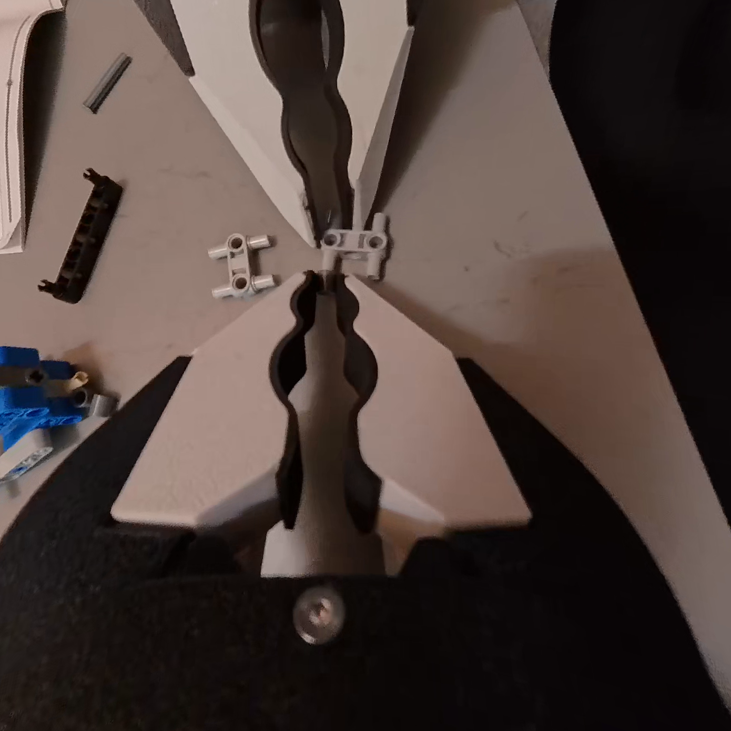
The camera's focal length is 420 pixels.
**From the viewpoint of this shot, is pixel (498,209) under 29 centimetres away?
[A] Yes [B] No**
[A] Yes

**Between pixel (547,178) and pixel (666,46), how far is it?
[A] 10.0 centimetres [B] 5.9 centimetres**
[B] 5.9 centimetres

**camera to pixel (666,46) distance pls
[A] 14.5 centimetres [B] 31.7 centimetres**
[A] 14.5 centimetres

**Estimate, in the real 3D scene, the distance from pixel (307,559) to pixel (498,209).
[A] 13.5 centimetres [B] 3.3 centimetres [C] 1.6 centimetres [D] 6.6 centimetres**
[A] 13.5 centimetres

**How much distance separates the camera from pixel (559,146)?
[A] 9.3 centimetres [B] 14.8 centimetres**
[B] 14.8 centimetres

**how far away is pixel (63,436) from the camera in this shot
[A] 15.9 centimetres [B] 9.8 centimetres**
[A] 15.9 centimetres

